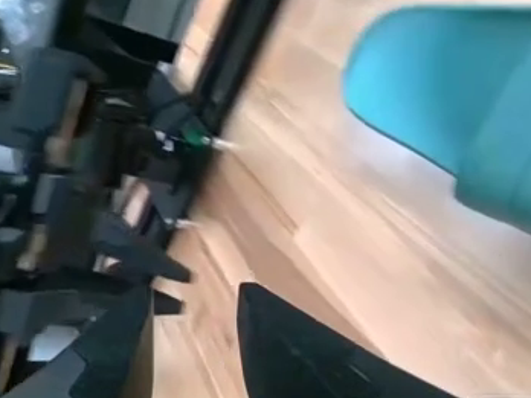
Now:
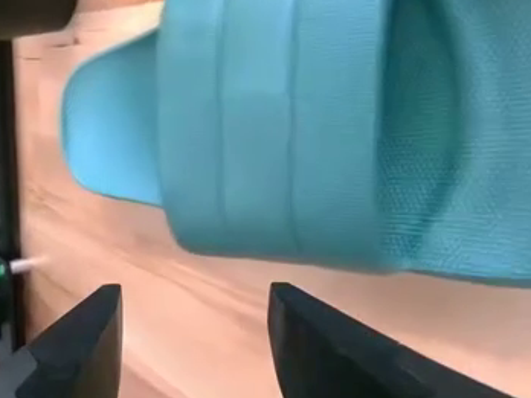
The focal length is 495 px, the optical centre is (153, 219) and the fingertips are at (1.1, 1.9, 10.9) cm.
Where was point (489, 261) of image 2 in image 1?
out of view
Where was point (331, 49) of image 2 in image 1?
out of view
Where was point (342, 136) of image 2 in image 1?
out of view
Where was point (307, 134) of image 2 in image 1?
out of view
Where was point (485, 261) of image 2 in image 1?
out of view
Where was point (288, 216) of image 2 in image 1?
out of view
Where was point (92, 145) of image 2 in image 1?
[376, 79]
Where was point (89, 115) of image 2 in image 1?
[385, 51]
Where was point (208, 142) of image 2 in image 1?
out of view
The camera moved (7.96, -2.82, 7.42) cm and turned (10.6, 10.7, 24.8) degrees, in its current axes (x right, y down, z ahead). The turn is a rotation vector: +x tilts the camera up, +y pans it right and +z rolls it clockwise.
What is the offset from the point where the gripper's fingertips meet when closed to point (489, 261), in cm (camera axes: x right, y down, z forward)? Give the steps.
Match in image 1: out of view, so can't triangulate
Estimated depth ≈ 13.2 cm
Right of the camera = (x − centre x) × depth ÷ focal length = (489 − 153) × 13.2 ÷ 495 = 9.0 cm
Down from the camera = (y − centre y) × depth ÷ focal length = (261 − 219) × 13.2 ÷ 495 = 1.1 cm
Offset = (right, down, depth) − fingertips = (9.0, 1.1, 13.2) − (1.1, 1.9, 10.9) = (7.9, -0.8, 2.3) cm
Is that point where the fingertips would close? no
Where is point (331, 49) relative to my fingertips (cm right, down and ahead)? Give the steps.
Match in image 1: out of view, so can't triangulate
Estimated depth ≈ 13.3 cm
Right of the camera = (x − centre x) × depth ÷ focal length = (331 − 153) × 13.3 ÷ 495 = 4.8 cm
Down from the camera = (y − centre y) × depth ÷ focal length = (49 − 219) × 13.3 ÷ 495 = -4.6 cm
Offset = (right, down, depth) − fingertips = (4.8, -4.6, 13.3) − (1.1, 1.9, 10.9) = (3.7, -6.5, 2.4) cm
Is that point where the fingertips would close? no
